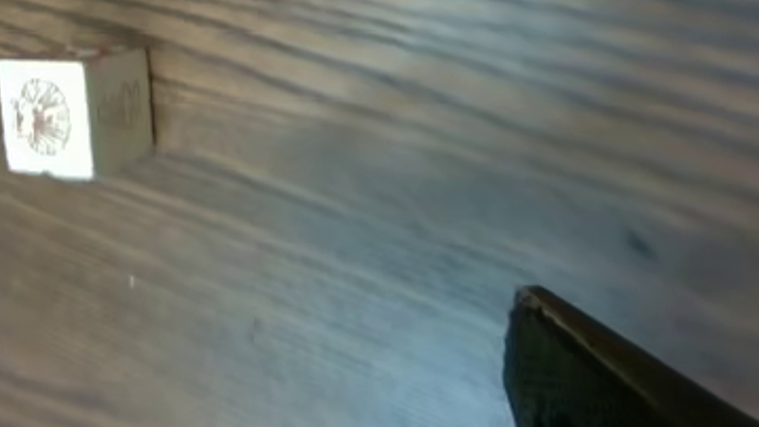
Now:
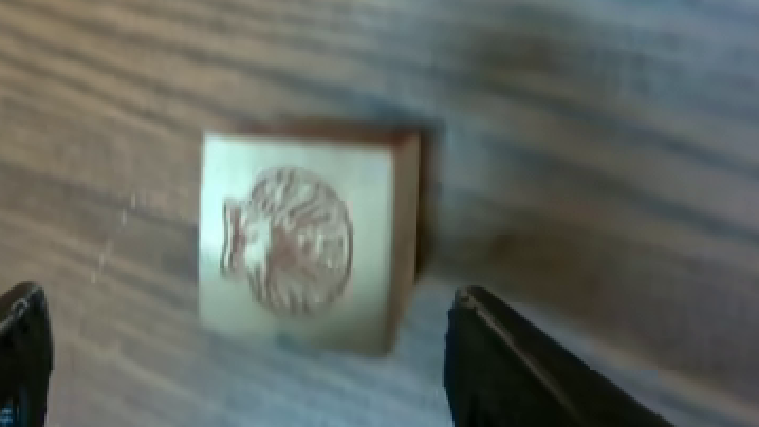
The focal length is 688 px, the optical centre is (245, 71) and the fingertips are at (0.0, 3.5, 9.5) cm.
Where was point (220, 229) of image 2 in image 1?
[10, 113]
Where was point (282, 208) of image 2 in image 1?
[35, 99]
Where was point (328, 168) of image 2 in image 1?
[54, 76]
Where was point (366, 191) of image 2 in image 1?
[73, 86]
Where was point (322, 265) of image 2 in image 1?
[57, 129]
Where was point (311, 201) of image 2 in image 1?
[48, 95]
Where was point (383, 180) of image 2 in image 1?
[80, 80]
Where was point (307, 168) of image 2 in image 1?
[44, 77]
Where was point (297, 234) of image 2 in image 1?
[44, 113]
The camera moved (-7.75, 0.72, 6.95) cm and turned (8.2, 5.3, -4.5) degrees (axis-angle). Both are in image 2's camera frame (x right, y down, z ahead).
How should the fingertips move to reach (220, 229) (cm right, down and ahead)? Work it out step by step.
Match in image 1: (10, 113)
Lens distortion: small
Without the rotation = (10, 113) rotated by (-8.2, -5.3, 4.5) degrees = (-75, 194)
Shift in x = -75 - 220 = -295 px
Pixels from centre = -75 - 245 = -320 px
Depth = (focal length * move right - pixels from centre * move ahead) / shift = (688 * (-7.75) - (-320) * 6.95) / (-295) = (-5332 - (-2224)) / (-295) = -3108 / (-295) = 10.5 cm
Right of the camera = (x - centre x) * depth / focal length = (220 - 245) * 10.5 / 688 = -0.4 cm
Down from the camera = (y - centre y) * depth / focal length = (229 - 71) * 10.5 / 688 = 2.4 cm
Offset = (right, down, depth) - fingertips = (-0.4, 2.4, 10.5) - (0.0, 3.5, 9.5) = (-0.4, -1.1, 1.0) cm
Between the fingers? maybe
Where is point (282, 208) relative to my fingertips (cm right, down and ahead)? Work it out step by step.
Match in image 1: (35, 99)
Lens distortion: small
Without the rotation = (35, 99) rotated by (-8.2, -5.3, 4.5) degrees = (-46, 181)
Shift in x = -46 - 282 = -328 px
Pixels from centre = -46 - 245 = -291 px
Depth = (focal length * move right - pixels from centre * move ahead) / shift = (688 * (-7.75) - (-291) * 6.95) / (-328) = (-5332 - (-2022.45)) / (-328) = -3309.55 / (-328) = 10.1 cm
Right of the camera = (x - centre x) * depth / focal length = (282 - 245) * 10.1 / 688 = 0.5 cm
Down from the camera = (y - centre y) * depth / focal length = (208 - 71) * 10.1 / 688 = 2.0 cm
Offset = (right, down, depth) - fingertips = (0.5, 2.0, 10.1) - (0.0, 3.5, 9.5) = (0.5, -1.5, 0.6) cm
Between the fingers? maybe
